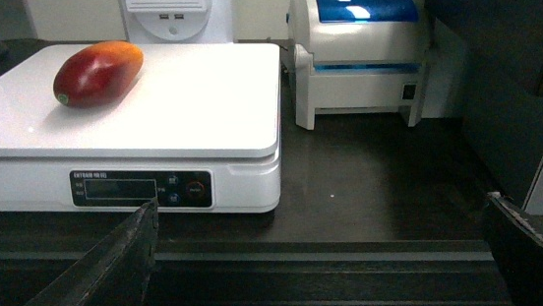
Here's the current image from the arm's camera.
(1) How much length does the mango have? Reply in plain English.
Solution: Physically, the mango is about 96mm in length.
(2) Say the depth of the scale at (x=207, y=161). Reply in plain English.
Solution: Seen from the camera, the scale at (x=207, y=161) lies at a depth of 363mm.
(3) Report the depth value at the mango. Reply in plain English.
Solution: From the viewpoint of this photo, the mango is 391mm away.
